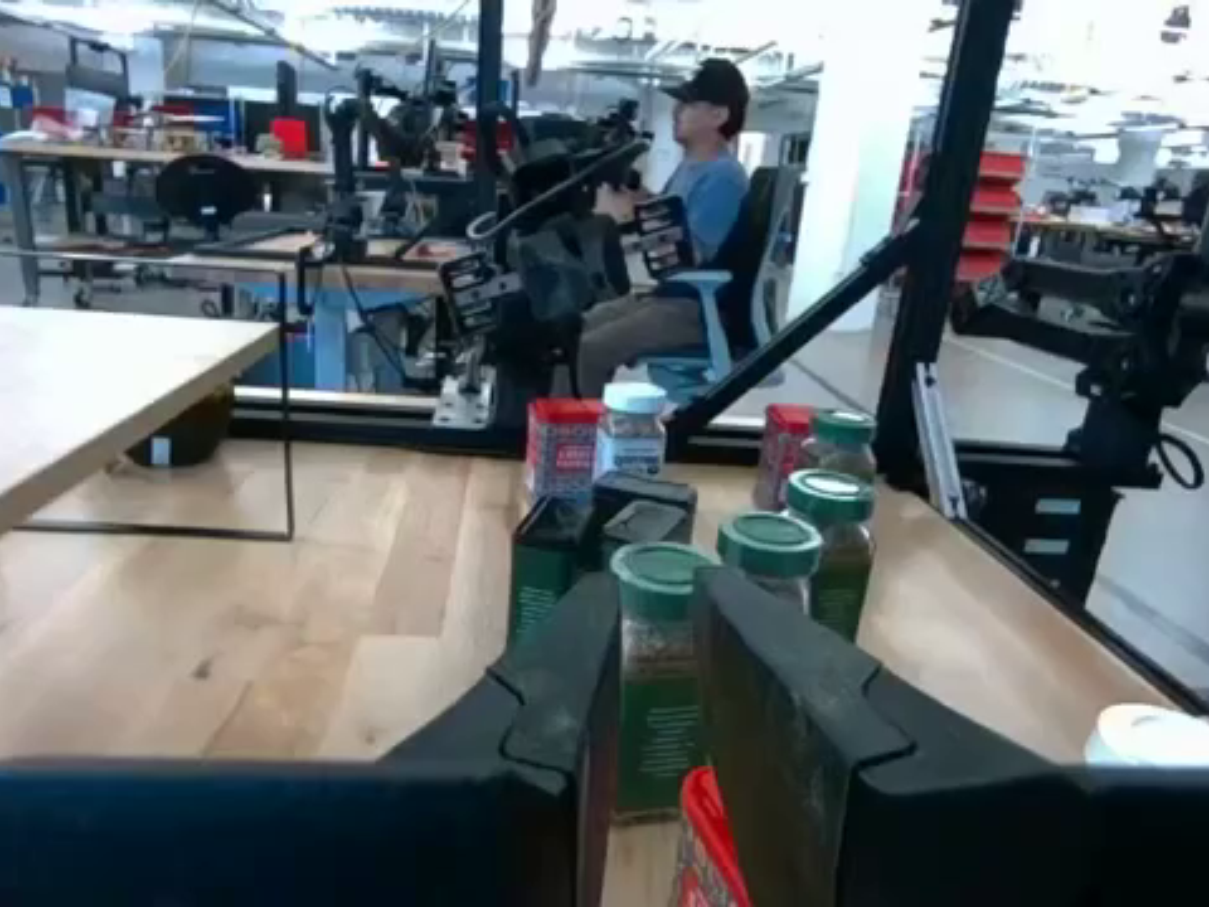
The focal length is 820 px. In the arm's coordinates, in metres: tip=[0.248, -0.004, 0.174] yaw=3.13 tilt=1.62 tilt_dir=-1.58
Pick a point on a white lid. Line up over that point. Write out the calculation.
White lid: pixel (1144, 734)
Where the gripper would land: below the picture
Gap right in the picture ≈ 0.162 m
Gap up in the picture ≈ 0.105 m
Picture right, in the arm's axes = (cos(yaw), sin(yaw)) = (cos(3.13), sin(3.13)) = (-1.000, 0.012)
Picture up, in the arm's axes = (-sin(yaw), cos(yaw)) = (-0.012, -1.000)
Move = gap right * picture right + gap up * picture up = 0.162 * (-1.000, 0.012) + 0.105 * (-0.012, -1.000) = (-0.163, -0.103) m
Target = tip + move = (0.248, -0.004) + (-0.163, -0.103) = (0.085, -0.107) m
Distance to move = sqrt((-0.163)^2 + (-0.103)^2) = 0.193 m
Lined up before moving (within 0.02 m)? 0.193 >= 0.02, so no
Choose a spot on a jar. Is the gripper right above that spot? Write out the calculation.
Jar: pixel (769, 542)
Where the gripper would land: below the picture
Gap right in the picture ≈ 0.075 m
Gap up in the picture ≈ 0.224 m
Picture right, in the arm's axes = (cos(yaw), sin(yaw)) = (cos(3.13), sin(3.13)) = (-1.000, 0.012)
Picture up, in the arm's axes = (-sin(yaw), cos(yaw)) = (-0.012, -1.000)
Move = gap right * picture right + gap up * picture up = 0.075 * (-1.000, 0.012) + 0.224 * (-0.012, -1.000) = (-0.078, -0.223) m
Target = tip + move = (0.248, -0.004) + (-0.078, -0.223) = (0.170, -0.227) m
Distance to move = sqrt((-0.078)^2 + (-0.223)^2) = 0.236 m
Lined up (within 0.02 m)? 0.236 >= 0.02, so no
